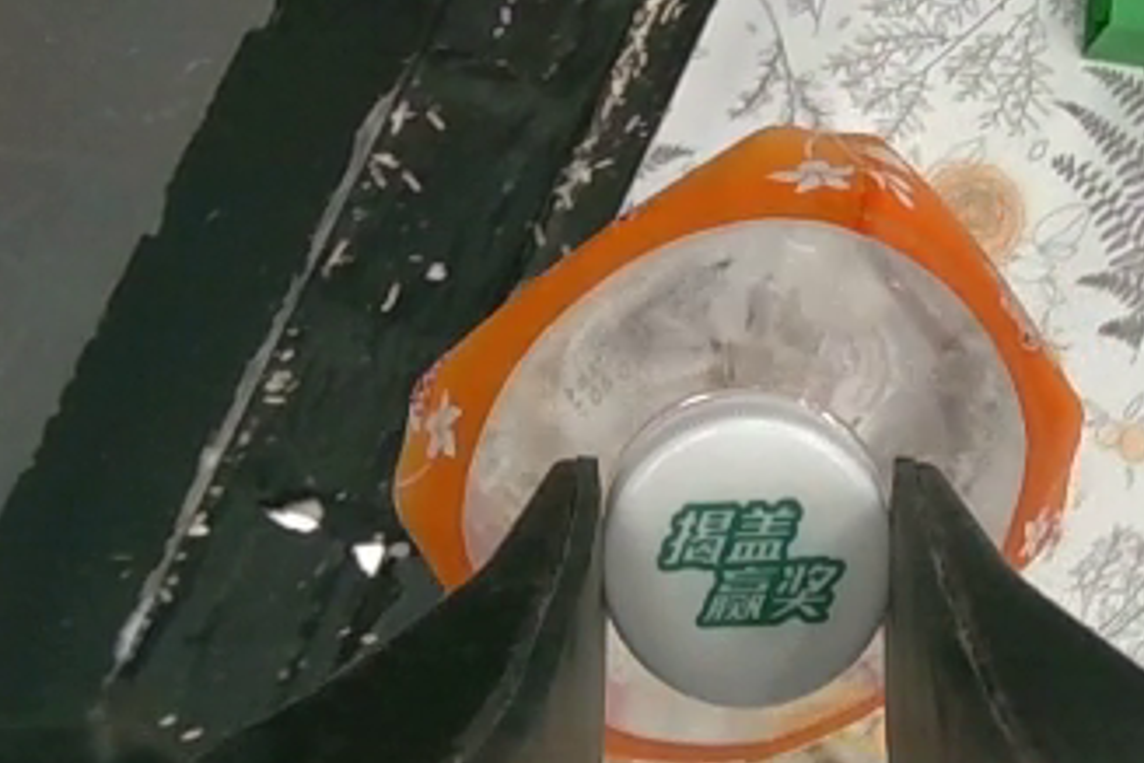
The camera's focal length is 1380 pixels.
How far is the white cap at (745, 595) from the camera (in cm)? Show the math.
Real size ≈ 3.0 cm
Edge pixels: (745, 393), (745, 705)
Apparent size = 705 − 393 = 312 px
Depth = focal length × real size / apparent size = 1380 × 3.0 / 312 = 13.3 cm
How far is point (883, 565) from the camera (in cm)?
13.5
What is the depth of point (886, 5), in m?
0.50
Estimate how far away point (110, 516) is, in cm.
44.0
